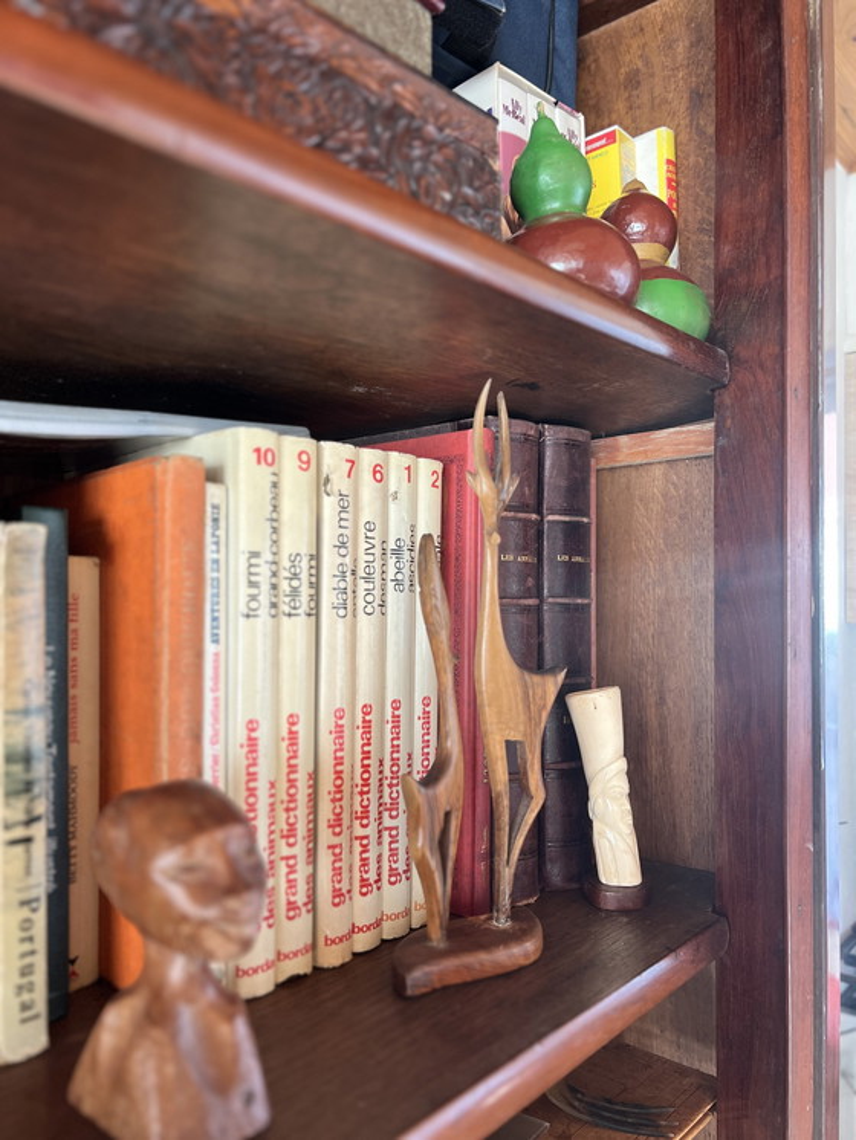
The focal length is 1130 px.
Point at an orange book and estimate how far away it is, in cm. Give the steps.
Position in the image: (142, 634)
Edges: (129, 983), (147, 460)
Apparent span = √((147 - 129)² + (983 - 460)²) = 523 px
Actual span ≈ 22.9 cm
Depth = focal length × actual span / apparent span = 1130 × 22.9 / 523 = 49.5 cm
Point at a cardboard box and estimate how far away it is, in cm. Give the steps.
Position in the image: (517, 119)
Edges: (500, 63), (515, 226)
Apparent span = √((515 - 500)² + (226 - 63)²) = 164 px
Actual span ≈ 9.9 cm
Depth = focal length × actual span / apparent span = 1130 × 9.9 / 164 = 68.2 cm
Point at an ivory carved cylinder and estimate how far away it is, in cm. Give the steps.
Position in the image: (607, 784)
Edges: (592, 689), (622, 885)
Apparent span = √((622 - 592)² + (885 - 689)²) = 198 px
Actual span ≈ 11.1 cm
Depth = focal length × actual span / apparent span = 1130 × 11.1 / 198 = 63.3 cm
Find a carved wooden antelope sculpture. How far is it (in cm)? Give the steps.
Position in the image: (503, 679)
Edges: (489, 381), (508, 922)
Apparent span = √((508 - 489)² + (922 - 381)²) = 541 px
Actual span ≈ 26.2 cm
Depth = focal length × actual span / apparent span = 1130 × 26.2 / 541 = 54.7 cm
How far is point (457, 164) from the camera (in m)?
0.47
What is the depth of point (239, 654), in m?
0.51
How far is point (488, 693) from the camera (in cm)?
54.1
